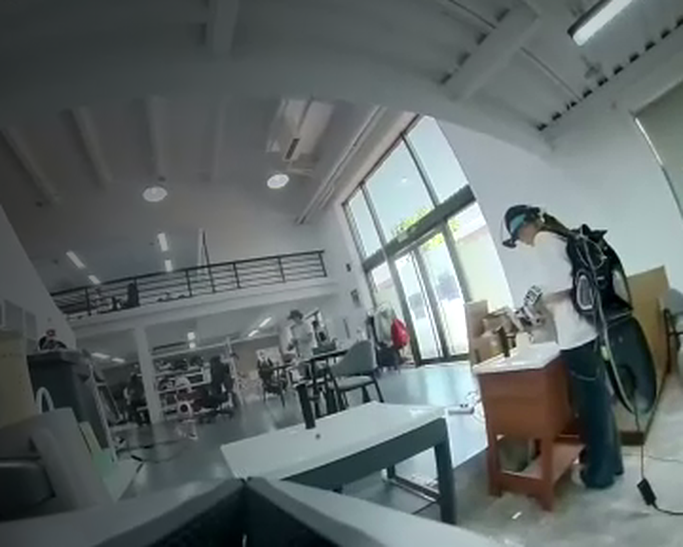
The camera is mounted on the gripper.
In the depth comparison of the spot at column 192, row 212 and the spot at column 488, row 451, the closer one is the spot at column 488, row 451.
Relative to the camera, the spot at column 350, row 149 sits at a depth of 610 centimeters.
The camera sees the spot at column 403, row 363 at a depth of 633 centimeters.
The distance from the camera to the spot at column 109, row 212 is 553 centimeters.
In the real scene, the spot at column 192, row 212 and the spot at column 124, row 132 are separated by 255 centimeters, point to point.
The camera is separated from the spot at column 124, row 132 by 467 centimeters.
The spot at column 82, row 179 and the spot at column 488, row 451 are 826 centimeters apart.
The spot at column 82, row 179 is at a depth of 493 centimeters.
